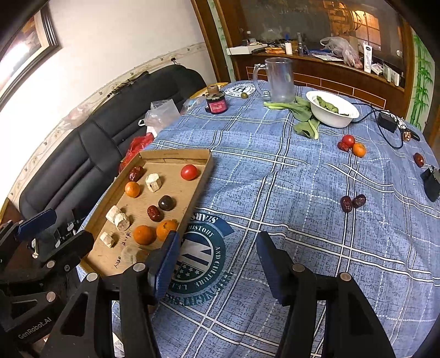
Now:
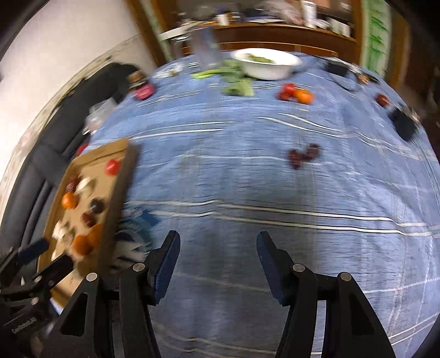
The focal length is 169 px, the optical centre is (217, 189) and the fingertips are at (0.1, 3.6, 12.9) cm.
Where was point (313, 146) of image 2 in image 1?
[360, 196]
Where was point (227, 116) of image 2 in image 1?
[297, 154]
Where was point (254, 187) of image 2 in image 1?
[313, 220]
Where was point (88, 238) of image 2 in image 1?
[155, 231]
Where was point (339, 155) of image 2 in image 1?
[377, 206]
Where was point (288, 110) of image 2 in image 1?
[344, 160]
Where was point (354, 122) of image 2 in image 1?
[392, 179]
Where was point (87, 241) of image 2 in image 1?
[154, 233]
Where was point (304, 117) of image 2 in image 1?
[356, 169]
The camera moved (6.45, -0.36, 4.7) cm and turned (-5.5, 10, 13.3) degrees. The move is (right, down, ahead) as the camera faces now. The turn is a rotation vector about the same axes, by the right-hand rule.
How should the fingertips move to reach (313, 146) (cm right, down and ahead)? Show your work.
In image 1: (360, 196)
Lens distortion: too large to triangulate
Estimated depth ~ 18.9 cm
Right of the camera ~ 12.5 cm
Down from the camera ~ -5.7 cm
From the fingertips = (right, down, depth) - fingertips = (12.5, -5.7, 18.9) - (0.1, 3.6, 12.9) = (12.4, -9.3, 6.0) cm
Between the fingers? no
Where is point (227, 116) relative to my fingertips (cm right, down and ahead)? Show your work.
In image 1: (297, 154)
Lens distortion: too large to triangulate
Estimated depth ~ 26.6 cm
Right of the camera ~ 1.7 cm
Down from the camera ~ -12.3 cm
From the fingertips = (right, down, depth) - fingertips = (1.7, -12.3, 26.6) - (0.1, 3.6, 12.9) = (1.6, -15.9, 13.7) cm
Between the fingers? no
